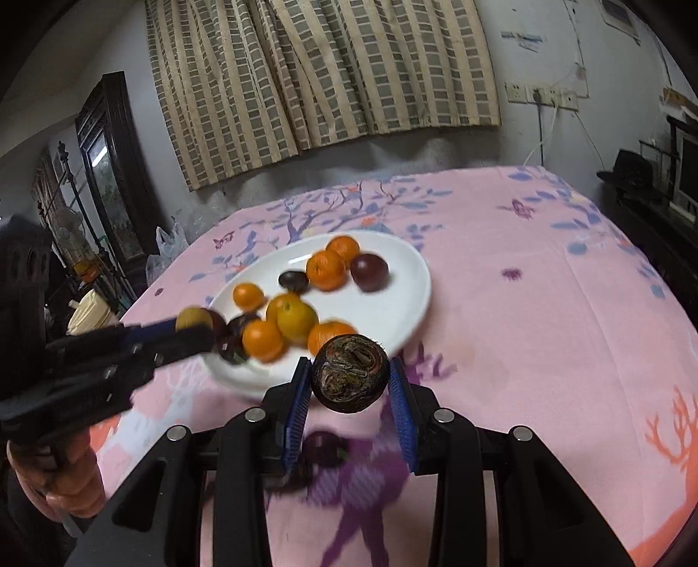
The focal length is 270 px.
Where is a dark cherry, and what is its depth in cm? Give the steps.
Position in the image: (369, 268)
Edge pixels: (361, 254), (379, 289)
Apparent size = sqrt((379 - 361)^2 + (289 - 254)^2) = 39 px
Physical size ≈ 4.2 cm
Distance = focal length * physical size / apparent size = 270 * 4.2 / 39 = 29.1 cm
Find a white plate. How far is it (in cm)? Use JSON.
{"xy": [386, 315], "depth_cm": 25.6}
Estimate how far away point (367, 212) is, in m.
0.471
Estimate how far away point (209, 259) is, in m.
0.509
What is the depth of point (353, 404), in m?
0.108
